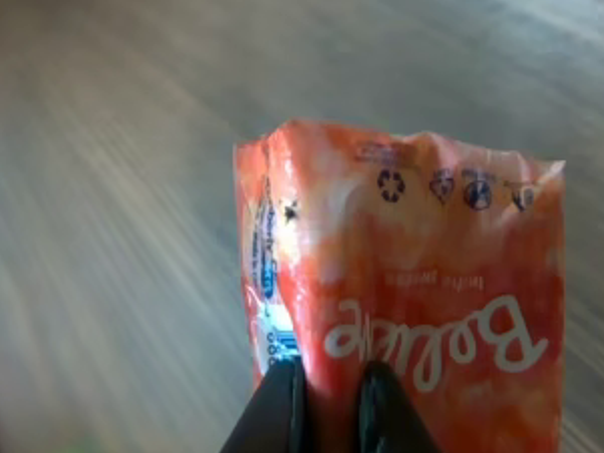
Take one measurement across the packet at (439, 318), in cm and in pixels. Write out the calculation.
Real span ≈ 4.9 cm
Endpoints: (247, 318), (562, 318)
Span in the image = 562 − 247 = 315 px
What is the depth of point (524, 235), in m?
0.100
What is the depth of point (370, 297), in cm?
8.9
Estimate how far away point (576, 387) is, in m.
0.154
